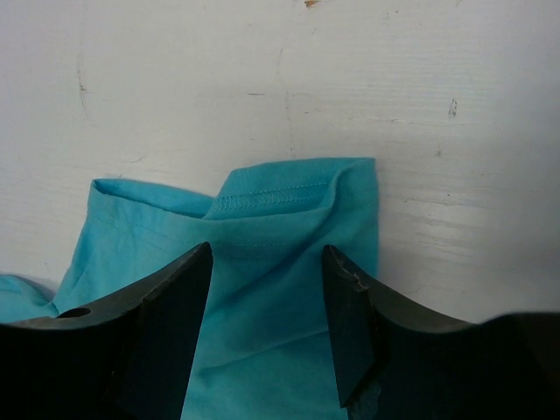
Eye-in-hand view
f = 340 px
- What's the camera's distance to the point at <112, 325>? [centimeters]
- approx. 6.4 centimeters
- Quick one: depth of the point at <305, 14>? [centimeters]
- approx. 16.1 centimeters
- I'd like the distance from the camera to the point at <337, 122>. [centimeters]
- approx. 15.7 centimeters
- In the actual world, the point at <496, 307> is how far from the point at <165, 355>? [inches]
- approx. 5.1 inches
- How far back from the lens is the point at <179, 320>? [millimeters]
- approx. 106 millimeters
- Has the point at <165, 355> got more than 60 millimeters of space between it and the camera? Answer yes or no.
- yes
